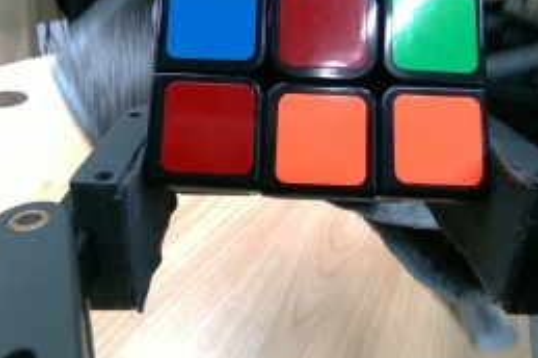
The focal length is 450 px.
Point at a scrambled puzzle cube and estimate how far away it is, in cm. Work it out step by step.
Position in the image: (318, 100)
Edges: (161, 31), (481, 44)
Apparent size = √((481 − 161)² + (44 − 31)²) = 320 px
True size ≈ 6.0 cm
Distance from the camera = focal length × true size ÷ apparent size = 450 × 6.0 ÷ 320 = 8.4 cm
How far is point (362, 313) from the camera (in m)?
0.28
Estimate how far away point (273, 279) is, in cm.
29.4
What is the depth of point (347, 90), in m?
0.08
